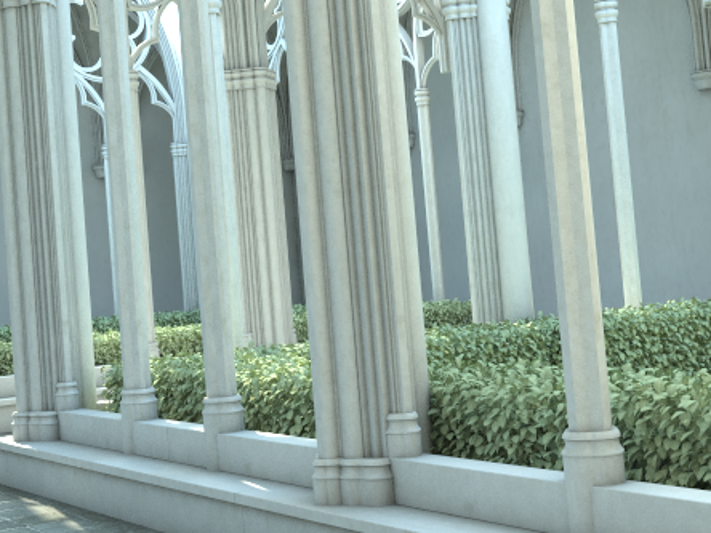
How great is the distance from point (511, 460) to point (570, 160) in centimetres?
192

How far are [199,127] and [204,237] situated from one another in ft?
2.27

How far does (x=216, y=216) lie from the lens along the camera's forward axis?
880 cm

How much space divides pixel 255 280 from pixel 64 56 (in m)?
6.53

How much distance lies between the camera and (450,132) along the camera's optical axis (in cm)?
2754

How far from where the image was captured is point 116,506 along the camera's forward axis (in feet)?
30.9

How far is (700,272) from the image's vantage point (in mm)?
22528

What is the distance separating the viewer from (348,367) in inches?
285

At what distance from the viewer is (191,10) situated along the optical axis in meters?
8.80

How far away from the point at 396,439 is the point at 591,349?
1.49m

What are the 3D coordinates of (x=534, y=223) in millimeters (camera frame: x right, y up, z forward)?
(3160, 784, 25701)

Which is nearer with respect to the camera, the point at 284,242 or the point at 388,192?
the point at 388,192

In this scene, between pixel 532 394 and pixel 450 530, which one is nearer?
pixel 450 530

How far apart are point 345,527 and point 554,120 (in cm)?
226

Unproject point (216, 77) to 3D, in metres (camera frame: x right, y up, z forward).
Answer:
(-1.19, 1.63, 12.16)

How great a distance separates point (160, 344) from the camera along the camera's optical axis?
17.5m

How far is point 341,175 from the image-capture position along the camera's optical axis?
725 centimetres

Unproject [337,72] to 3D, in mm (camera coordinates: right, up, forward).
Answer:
(-94, 992, 7248)

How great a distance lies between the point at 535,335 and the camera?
12.6 metres

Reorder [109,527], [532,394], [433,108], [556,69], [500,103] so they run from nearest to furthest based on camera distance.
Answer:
1. [556,69]
2. [532,394]
3. [109,527]
4. [500,103]
5. [433,108]

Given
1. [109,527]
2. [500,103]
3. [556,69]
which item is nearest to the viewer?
[556,69]

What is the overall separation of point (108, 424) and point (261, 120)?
7843mm

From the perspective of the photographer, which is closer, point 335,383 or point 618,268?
point 335,383
